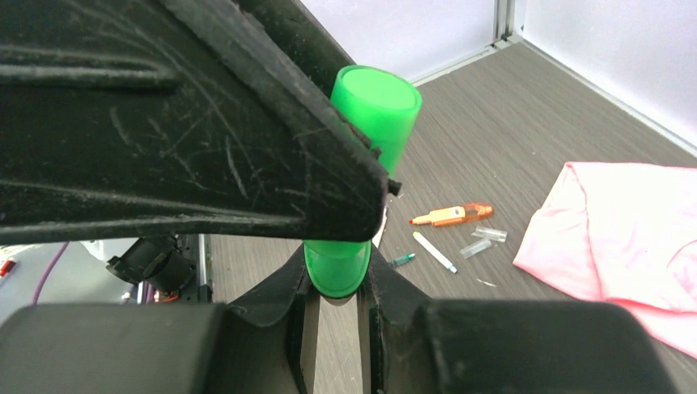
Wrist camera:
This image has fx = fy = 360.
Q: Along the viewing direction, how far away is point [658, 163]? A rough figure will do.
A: Point [658, 163] lies at roughly 19 inches from the camera.
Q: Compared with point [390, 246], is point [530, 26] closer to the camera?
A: Nope
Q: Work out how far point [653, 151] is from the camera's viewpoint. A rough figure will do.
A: The camera sees point [653, 151] at a depth of 19 inches.
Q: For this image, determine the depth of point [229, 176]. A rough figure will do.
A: From the viewpoint of this photo, point [229, 176] is 2 inches away.
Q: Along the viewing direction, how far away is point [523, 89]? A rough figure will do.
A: In this image, the depth of point [523, 89] is roughly 25 inches.
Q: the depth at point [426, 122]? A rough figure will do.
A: From the look of it, point [426, 122] is 26 inches from the camera.
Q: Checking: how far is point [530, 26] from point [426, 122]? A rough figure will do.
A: The distance of point [530, 26] from point [426, 122] is about 12 inches.
